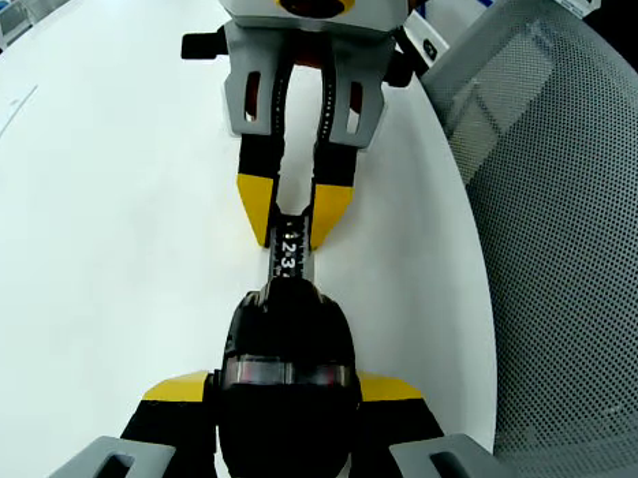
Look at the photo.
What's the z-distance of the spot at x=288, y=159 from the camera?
22.0 cm.

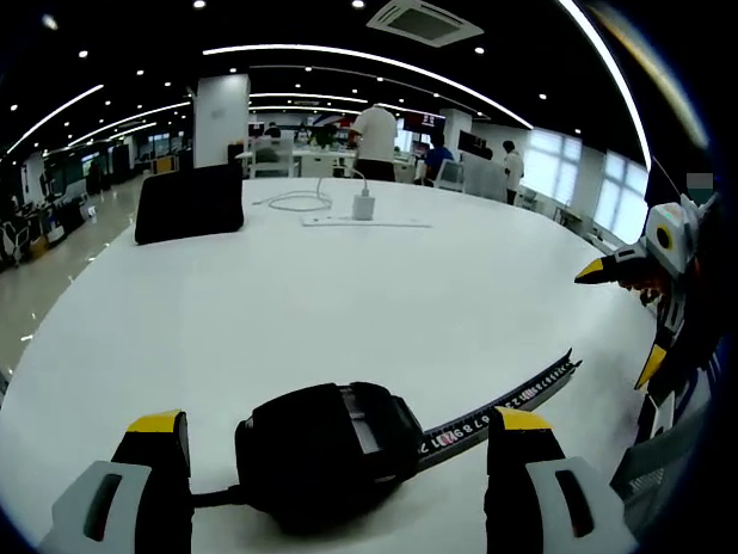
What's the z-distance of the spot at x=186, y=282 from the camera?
26.2 cm.

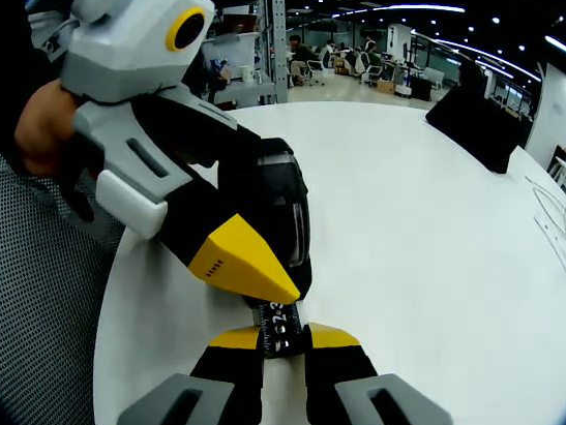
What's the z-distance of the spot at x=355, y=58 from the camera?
401.8 cm.

